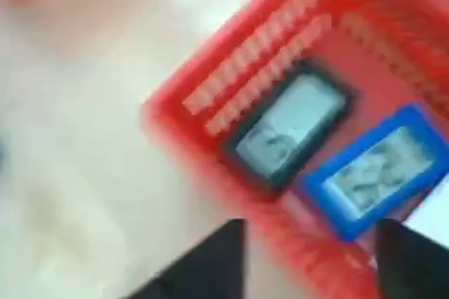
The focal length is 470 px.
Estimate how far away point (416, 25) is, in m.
0.186
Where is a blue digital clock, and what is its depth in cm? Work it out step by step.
Position in the image: (398, 160)
Endpoints: (323, 211), (438, 132)
Apparent span = sqrt((438 - 323)**2 + (211 - 132)**2) = 140 px
True span ~ 6.0 cm
Distance = focal length * true span / apparent span = 470 * 6.0 / 140 = 20.1 cm
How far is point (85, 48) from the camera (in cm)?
24.6
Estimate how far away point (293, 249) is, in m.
0.167
